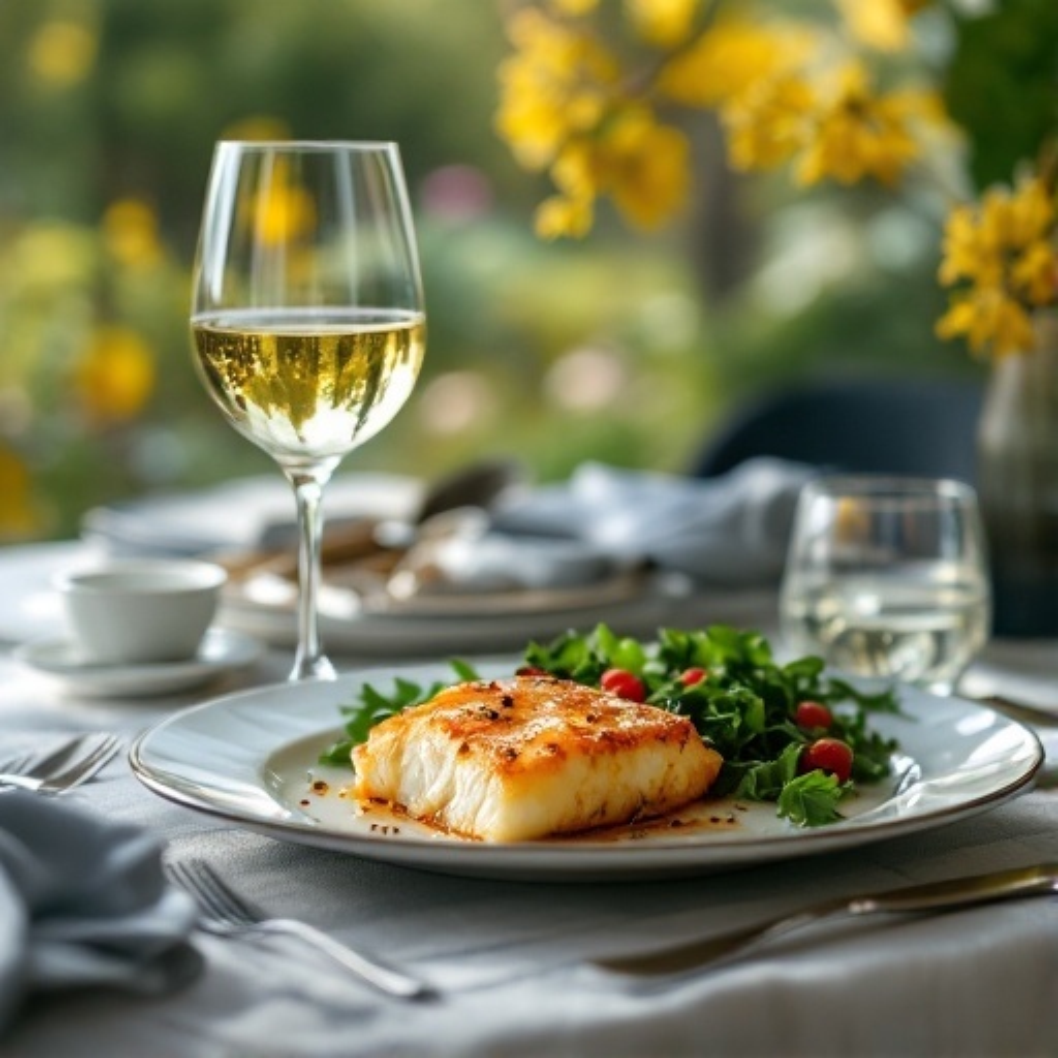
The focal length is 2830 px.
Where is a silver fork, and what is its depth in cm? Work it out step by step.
Pixel: (253, 922)
Edge pixels: (166, 873), (430, 994)
Apparent size = sqrt((430 - 166)^2 + (994 - 873)^2) = 290 px
Physical size: about 8.6 cm
Depth = focal length * physical size / apparent size = 2830 * 8.6 / 290 = 83.9 cm
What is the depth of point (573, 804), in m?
0.852
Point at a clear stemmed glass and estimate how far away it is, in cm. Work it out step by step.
Pixel: (306, 319)
Edge pixels: (306, 145), (310, 674)
Apparent size = sqrt((310 - 306)^2 + (674 - 145)^2) = 529 px
Physical size: about 19.2 cm
Depth = focal length * physical size / apparent size = 2830 * 19.2 / 529 = 102.7 cm
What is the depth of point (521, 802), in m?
0.838
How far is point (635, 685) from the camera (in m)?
0.972
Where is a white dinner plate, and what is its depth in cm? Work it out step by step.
Pixel: (713, 835)
Edge pixels: (137, 773), (1023, 786)
Apparent size = sqrt((1023 - 137)^2 + (786 - 773)^2) = 886 px
Physical size: about 28.4 cm
Depth = focal length * physical size / apparent size = 2830 * 28.4 / 886 = 90.7 cm
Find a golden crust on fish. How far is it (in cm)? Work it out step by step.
Pixel: (532, 759)
Edge pixels: (354, 759), (718, 759)
Apparent size = 718 - 354 = 364 px
Physical size: about 11.2 cm
Depth = focal length * physical size / apparent size = 2830 * 11.2 / 364 = 87.1 cm
